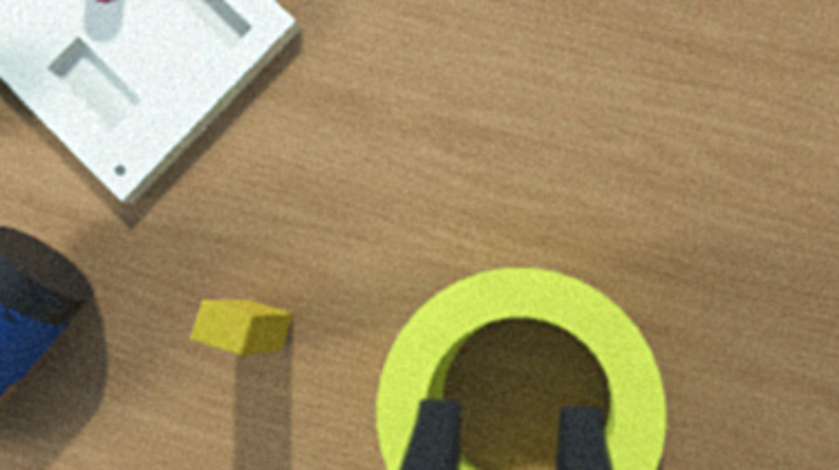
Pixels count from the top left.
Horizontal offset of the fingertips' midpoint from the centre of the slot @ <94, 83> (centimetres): 25
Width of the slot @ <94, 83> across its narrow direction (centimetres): 2
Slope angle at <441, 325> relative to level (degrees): 0
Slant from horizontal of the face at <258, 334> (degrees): 89
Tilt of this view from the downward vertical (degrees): 11
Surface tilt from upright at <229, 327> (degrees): 90
